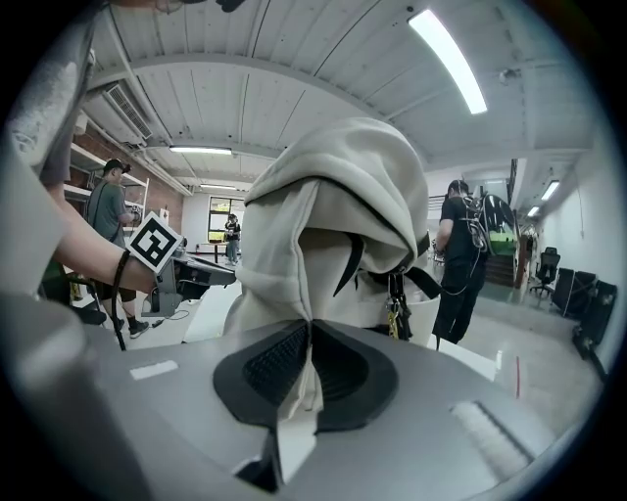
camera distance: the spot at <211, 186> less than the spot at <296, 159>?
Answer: No
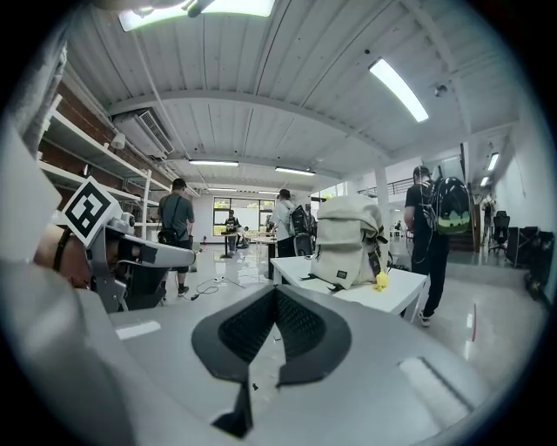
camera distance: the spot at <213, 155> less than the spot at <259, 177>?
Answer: Yes
